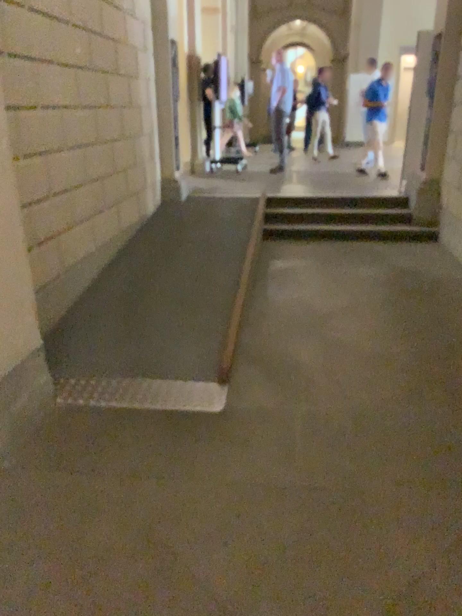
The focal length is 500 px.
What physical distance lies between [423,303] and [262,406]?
2.01 meters

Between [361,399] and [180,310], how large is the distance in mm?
1476

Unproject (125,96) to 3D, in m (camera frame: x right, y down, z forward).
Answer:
(-1.02, -2.00, 4.91)

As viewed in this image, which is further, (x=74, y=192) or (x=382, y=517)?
(x=74, y=192)

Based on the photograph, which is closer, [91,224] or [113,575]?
[113,575]

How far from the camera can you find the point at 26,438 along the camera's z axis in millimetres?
2385

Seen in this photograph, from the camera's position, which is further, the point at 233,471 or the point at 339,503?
the point at 233,471

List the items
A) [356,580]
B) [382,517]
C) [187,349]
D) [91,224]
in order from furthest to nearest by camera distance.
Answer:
[91,224], [187,349], [382,517], [356,580]

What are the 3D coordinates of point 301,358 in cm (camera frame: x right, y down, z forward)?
(44, 36, 315)

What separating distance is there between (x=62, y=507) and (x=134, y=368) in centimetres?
108

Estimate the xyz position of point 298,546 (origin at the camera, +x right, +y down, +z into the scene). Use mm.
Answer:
(246, 880, 1805)

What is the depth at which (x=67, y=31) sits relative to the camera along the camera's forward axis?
3.54 m

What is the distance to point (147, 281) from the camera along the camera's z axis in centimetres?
409

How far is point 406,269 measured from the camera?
4.86 meters

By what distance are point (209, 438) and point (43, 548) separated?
863 millimetres

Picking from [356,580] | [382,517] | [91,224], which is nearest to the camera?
[356,580]

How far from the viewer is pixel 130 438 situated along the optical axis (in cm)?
241

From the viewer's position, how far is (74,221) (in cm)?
381

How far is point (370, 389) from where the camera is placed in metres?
2.81

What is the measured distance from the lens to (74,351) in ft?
10.3

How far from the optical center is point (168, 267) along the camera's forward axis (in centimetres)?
435

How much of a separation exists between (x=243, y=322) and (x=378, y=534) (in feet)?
6.48

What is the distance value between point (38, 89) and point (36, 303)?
52.8 inches
